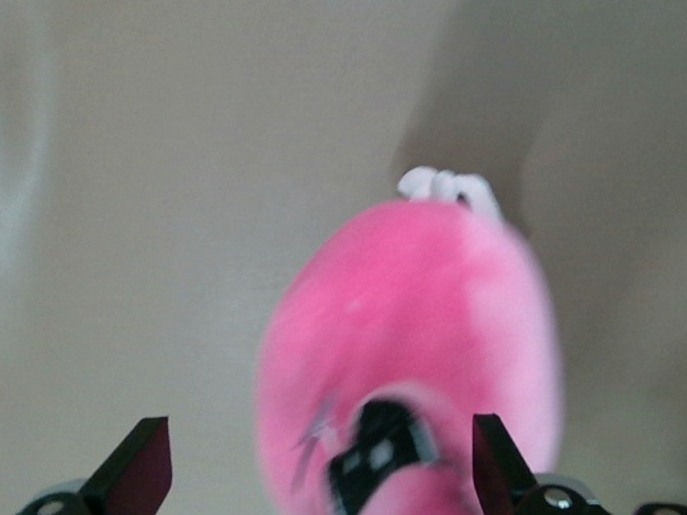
[INFO] depth at pixel (x=616, y=146) (cm): 48.7
[INFO] pixel (x=364, y=355) depth (from camera) (cm): 24.7
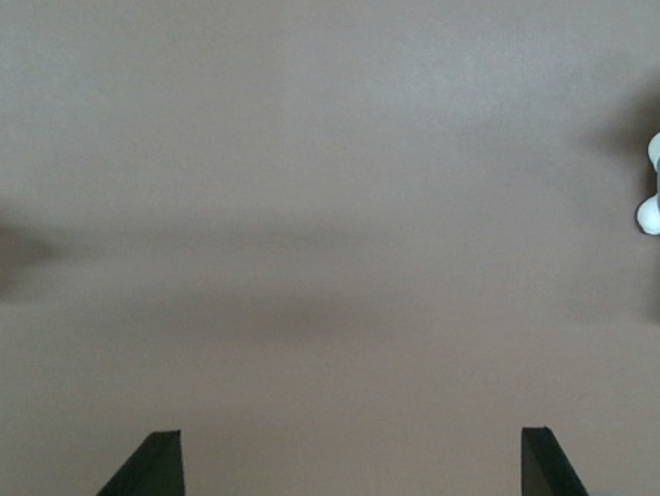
[INFO] depth at pixel (x=258, y=260) (cm): 64.7
[INFO] pixel (x=506, y=224) depth (from camera) (cm): 61.0
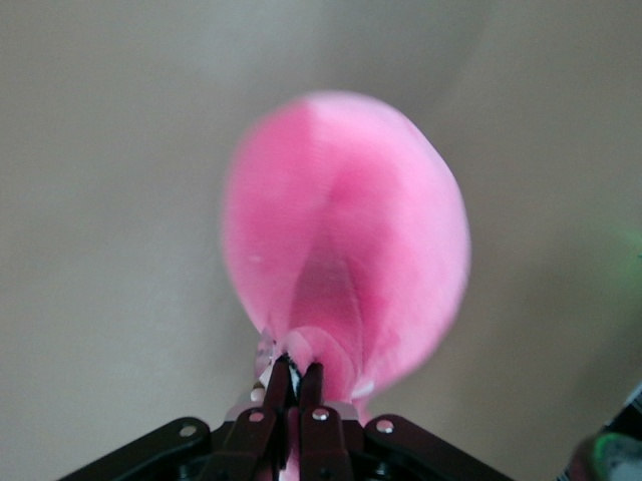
[INFO] depth at pixel (x=206, y=446) (cm): 11.0
[INFO] pixel (x=344, y=290) depth (from camera) (cm): 19.6
